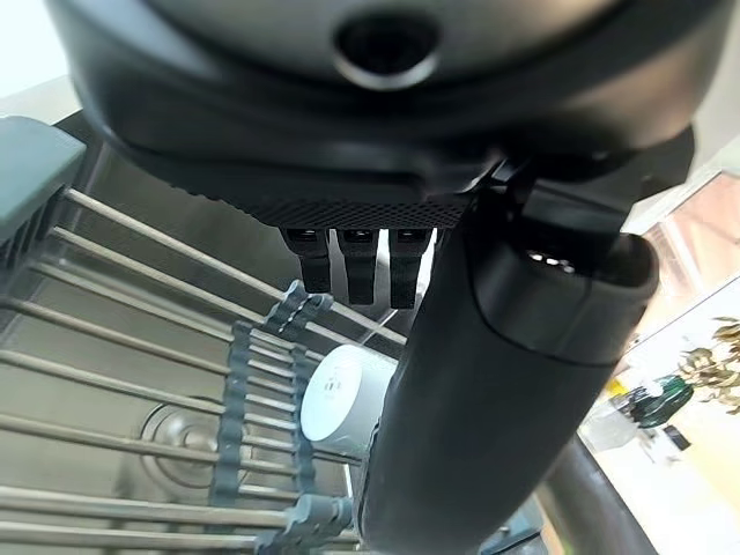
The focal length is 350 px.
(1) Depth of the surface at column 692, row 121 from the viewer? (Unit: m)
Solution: 0.052 metres
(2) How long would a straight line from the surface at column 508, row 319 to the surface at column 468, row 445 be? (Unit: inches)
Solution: 1.1 inches
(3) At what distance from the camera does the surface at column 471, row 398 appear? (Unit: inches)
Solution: 2.4 inches
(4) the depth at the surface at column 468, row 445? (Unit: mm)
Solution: 66 millimetres
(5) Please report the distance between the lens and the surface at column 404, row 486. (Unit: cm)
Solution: 7.3 centimetres
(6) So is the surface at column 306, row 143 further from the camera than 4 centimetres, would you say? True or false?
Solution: true
